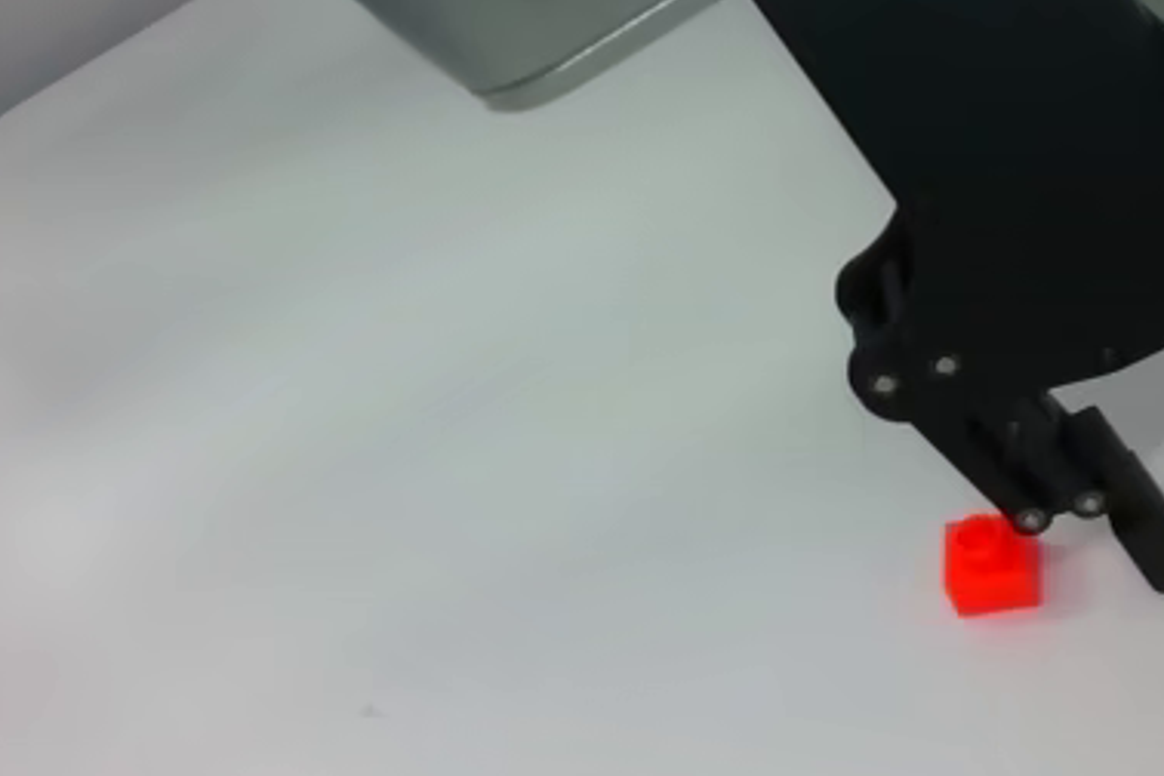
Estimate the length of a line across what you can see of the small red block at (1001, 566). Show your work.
Actual span: about 1.7 cm
Edges: (943, 566), (1039, 566)
Span in pixels = 1039 - 943 = 96 px
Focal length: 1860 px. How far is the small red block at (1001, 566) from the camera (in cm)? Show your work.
Depth = focal length * actual span / span in pixels = 1860 * 1.7 / 96 = 32.9 cm
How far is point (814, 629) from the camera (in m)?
0.357
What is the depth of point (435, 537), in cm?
42.9
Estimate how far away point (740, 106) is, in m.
0.504
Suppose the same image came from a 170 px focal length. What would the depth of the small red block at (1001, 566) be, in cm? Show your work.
Depth = focal length * actual span / span in pixels = 170 * 1.7 / 96 = 3.0 cm
